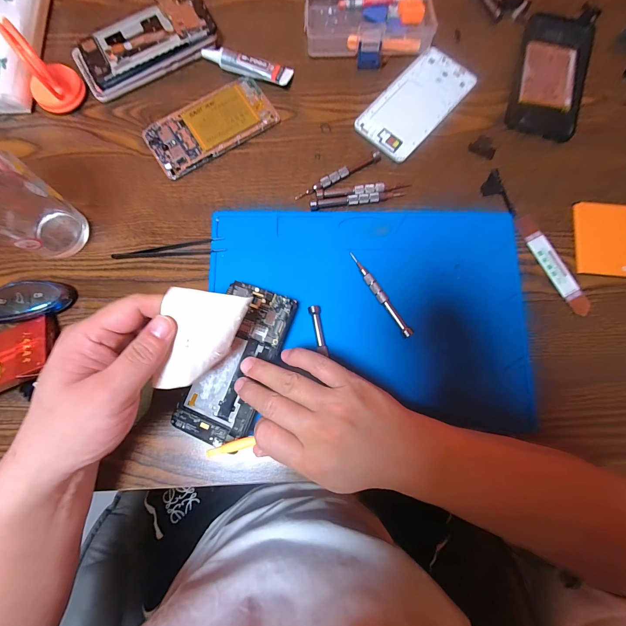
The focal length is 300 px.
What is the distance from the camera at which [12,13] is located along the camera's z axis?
0.34 meters

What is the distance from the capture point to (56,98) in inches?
13.13

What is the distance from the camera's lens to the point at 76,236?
12.45 inches

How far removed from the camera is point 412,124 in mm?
347

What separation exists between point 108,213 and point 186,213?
8.3cm

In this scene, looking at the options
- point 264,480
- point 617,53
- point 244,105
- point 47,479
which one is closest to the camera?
point 47,479

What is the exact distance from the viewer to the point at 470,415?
0.937 ft

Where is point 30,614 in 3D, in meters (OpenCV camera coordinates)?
(-0.219, 0.234, 0.221)

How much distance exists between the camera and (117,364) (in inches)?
7.60

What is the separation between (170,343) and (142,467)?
149 mm

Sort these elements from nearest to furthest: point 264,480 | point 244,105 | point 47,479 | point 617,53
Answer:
1. point 47,479
2. point 264,480
3. point 244,105
4. point 617,53

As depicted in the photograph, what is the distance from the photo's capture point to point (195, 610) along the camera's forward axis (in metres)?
0.25

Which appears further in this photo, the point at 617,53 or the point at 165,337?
the point at 617,53

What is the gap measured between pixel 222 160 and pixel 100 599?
63.2cm

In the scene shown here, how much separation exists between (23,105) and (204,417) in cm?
40.5

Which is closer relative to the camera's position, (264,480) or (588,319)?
(264,480)

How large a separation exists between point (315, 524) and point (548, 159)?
0.50 metres

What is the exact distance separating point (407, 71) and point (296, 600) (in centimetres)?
58.4

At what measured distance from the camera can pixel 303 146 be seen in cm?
34.4

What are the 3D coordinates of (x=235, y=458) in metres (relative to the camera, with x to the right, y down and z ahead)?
(-0.074, 0.139, 0.276)

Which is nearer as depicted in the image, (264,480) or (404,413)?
(404,413)

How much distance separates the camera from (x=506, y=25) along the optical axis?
0.38 metres

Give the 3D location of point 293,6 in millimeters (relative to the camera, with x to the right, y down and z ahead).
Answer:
(-25, -381, 385)
